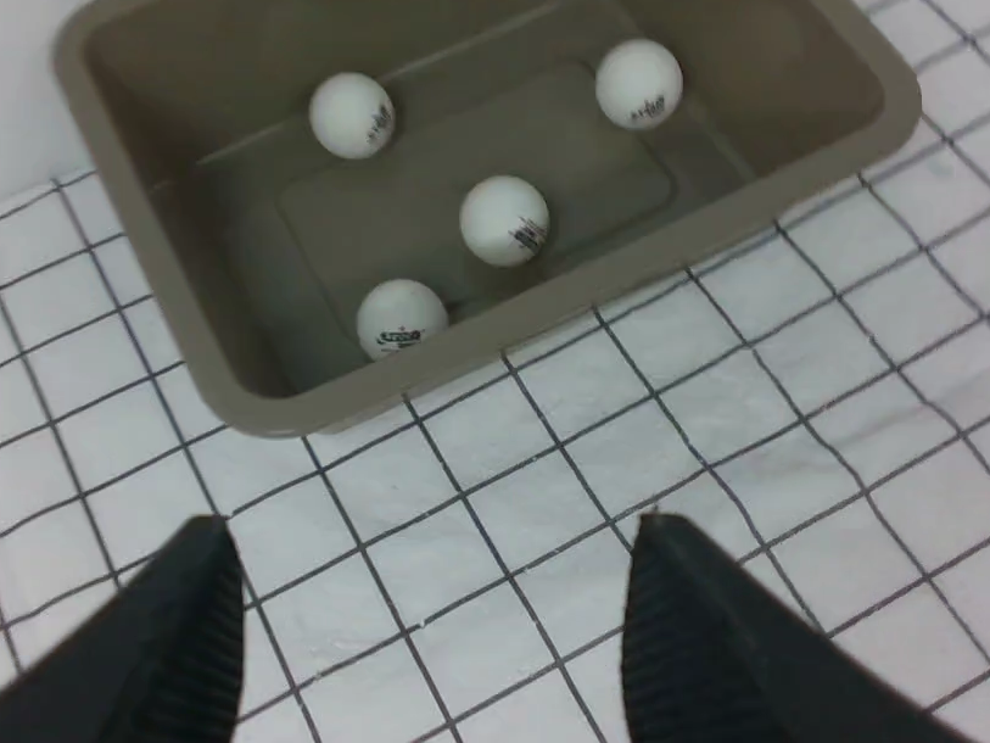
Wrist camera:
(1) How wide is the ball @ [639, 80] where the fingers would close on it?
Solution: approx. 4.2 centimeters
